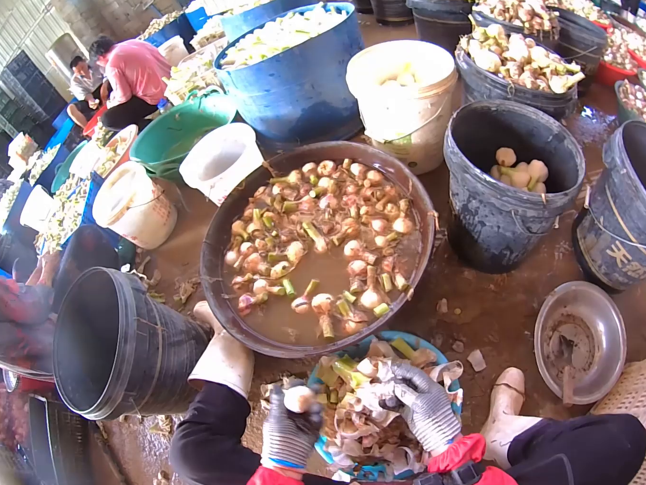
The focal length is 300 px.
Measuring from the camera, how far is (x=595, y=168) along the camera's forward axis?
27.54 inches

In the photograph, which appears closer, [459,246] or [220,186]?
[459,246]

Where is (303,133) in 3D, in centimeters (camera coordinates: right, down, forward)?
(-7.7, -41.2, 106.2)

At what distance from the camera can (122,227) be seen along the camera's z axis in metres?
0.969

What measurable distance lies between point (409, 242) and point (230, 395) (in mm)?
541

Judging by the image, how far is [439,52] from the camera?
0.789m

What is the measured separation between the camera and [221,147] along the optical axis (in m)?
1.015

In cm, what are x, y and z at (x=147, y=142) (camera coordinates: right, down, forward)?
(-89.2, -51.6, 125.6)

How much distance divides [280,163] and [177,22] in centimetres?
296.1

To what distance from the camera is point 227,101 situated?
4.397ft

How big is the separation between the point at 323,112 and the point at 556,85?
2.449 feet

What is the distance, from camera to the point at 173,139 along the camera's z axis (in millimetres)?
1341

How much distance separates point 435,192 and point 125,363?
123.0cm

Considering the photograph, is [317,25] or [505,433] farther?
[317,25]

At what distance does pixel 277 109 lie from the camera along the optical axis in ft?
3.015

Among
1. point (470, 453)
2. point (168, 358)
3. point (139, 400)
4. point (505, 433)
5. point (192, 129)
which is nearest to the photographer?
point (470, 453)

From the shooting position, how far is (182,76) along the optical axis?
130.0 centimetres

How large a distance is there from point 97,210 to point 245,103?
0.720 metres

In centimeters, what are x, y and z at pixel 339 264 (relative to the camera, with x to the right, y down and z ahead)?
(4.0, 5.2, 71.3)

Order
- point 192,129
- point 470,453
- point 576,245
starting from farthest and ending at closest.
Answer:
point 192,129 → point 576,245 → point 470,453

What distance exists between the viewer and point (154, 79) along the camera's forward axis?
1438mm

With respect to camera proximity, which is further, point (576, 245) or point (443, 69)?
point (443, 69)

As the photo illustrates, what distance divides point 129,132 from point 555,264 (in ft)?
7.439
